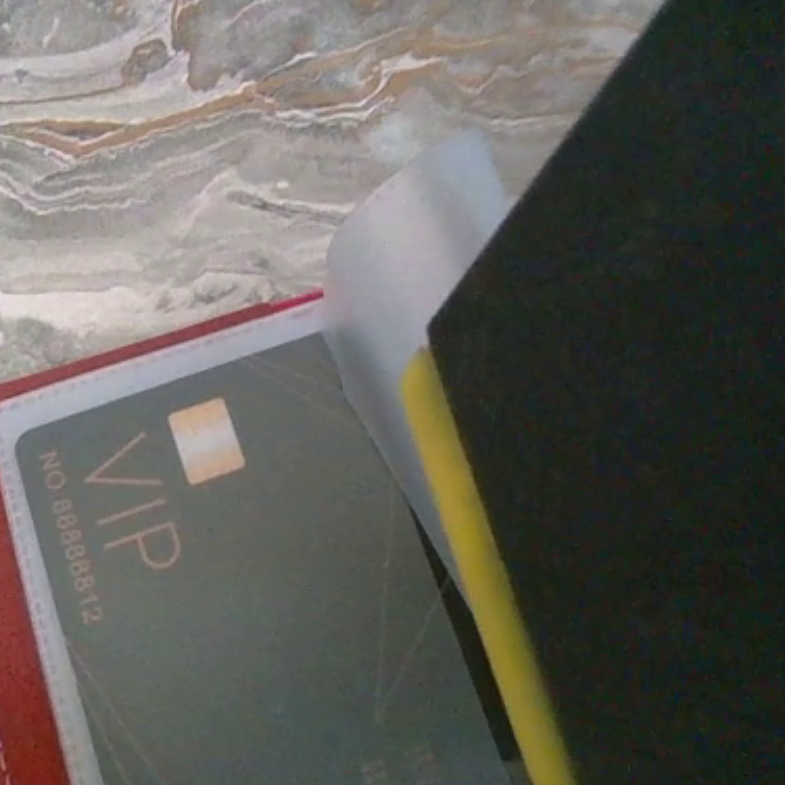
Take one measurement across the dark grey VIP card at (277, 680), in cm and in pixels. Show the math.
True size ≈ 4.9 cm
Edges: (94, 741), (446, 624)
Size in the image = sqrt((446 - 94)^2 + (741 - 624)^2) = 371 px
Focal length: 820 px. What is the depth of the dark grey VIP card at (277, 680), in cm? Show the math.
Depth = focal length * true size / size in the image = 820 * 4.9 / 371 = 10.8 cm
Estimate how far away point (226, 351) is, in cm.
12.1
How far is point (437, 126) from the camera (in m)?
0.14
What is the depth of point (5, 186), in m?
0.14
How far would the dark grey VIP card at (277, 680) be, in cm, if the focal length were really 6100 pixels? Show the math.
Depth = focal length * true size / size in the image = 6100 * 4.9 / 371 = 80.6 cm
